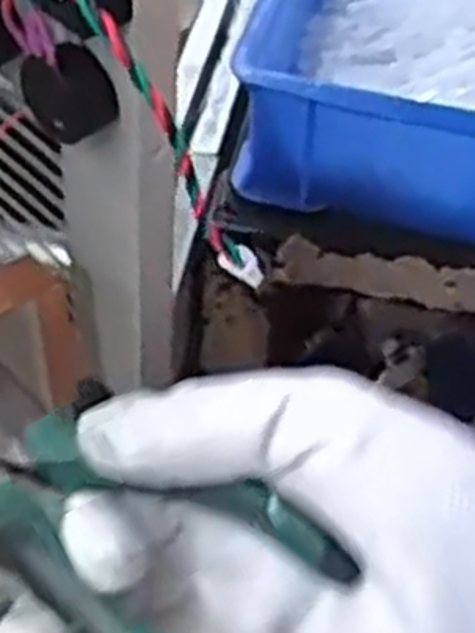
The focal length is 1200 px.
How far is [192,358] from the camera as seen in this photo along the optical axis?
662mm

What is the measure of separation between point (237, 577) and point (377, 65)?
38.7cm

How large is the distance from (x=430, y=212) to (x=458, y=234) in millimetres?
18

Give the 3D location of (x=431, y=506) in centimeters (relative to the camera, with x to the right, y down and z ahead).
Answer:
(4.7, 4.6, 29.5)

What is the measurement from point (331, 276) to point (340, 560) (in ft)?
1.044

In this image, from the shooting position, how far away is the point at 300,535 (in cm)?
30.5

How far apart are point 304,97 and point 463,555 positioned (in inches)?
11.37

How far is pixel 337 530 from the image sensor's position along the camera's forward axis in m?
0.302

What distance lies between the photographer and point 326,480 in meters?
0.298

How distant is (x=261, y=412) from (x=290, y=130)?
29.0 cm

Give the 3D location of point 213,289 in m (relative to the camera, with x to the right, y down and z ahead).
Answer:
(-0.012, -0.015, 0.632)

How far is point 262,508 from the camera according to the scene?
309 millimetres

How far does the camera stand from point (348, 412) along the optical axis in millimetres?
295

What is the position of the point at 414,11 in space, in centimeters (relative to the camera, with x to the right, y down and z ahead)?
(9.7, -16.7, 64.7)

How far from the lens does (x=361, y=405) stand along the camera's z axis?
0.973 ft

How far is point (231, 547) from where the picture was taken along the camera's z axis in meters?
0.317

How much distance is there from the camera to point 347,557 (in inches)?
11.94

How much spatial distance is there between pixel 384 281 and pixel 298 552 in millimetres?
315
